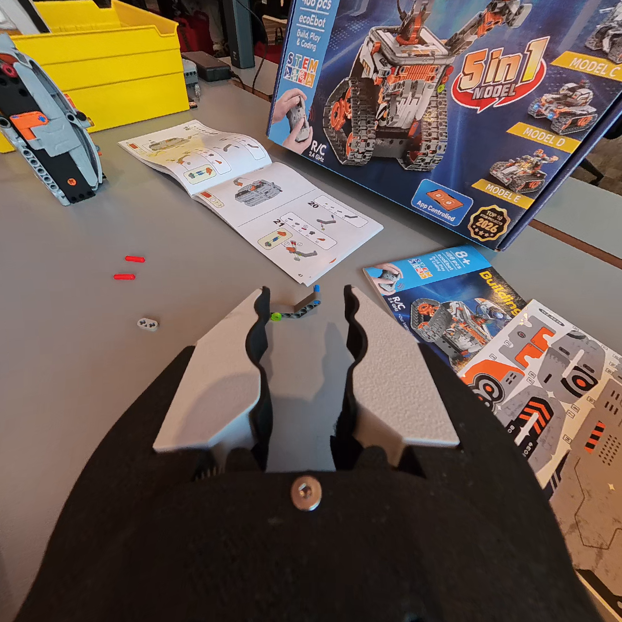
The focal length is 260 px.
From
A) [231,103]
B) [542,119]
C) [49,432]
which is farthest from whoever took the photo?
[231,103]

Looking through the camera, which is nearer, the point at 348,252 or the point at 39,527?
the point at 39,527

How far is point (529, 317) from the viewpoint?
225mm

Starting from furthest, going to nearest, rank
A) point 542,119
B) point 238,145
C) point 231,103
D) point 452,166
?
point 231,103
point 238,145
point 452,166
point 542,119

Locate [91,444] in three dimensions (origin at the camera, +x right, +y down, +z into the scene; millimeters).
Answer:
(-130, 79, 154)

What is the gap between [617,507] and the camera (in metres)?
0.149

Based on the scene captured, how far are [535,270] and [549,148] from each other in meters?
0.113

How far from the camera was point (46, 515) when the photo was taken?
0.135m

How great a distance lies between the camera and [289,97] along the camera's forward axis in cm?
31.6

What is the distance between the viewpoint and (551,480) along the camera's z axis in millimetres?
155

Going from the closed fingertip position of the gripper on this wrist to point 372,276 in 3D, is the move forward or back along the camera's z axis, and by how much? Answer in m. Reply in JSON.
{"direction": "forward", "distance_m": 0.086}

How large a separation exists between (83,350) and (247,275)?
5.20 inches

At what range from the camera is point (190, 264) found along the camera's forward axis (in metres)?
0.243

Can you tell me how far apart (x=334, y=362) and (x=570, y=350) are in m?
0.190

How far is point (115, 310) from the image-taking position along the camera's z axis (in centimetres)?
20.9

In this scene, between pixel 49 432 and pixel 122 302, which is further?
pixel 122 302

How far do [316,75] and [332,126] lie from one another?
5.5cm

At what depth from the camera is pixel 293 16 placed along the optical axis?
0.285 meters

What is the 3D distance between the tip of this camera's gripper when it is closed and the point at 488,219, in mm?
196

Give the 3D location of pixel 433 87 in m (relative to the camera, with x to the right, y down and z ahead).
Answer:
(0.109, -0.197, 0.231)

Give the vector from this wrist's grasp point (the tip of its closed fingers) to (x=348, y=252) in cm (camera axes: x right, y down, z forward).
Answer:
(3.9, -4.6, 10.9)

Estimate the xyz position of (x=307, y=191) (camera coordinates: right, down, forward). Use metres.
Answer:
(-0.005, -0.145, 0.318)

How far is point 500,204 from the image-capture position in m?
0.229

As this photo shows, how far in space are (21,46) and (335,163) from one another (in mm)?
369

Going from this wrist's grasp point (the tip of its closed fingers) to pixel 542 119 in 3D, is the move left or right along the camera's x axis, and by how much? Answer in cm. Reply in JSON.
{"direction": "right", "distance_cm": 17.7}

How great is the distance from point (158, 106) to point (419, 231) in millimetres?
450
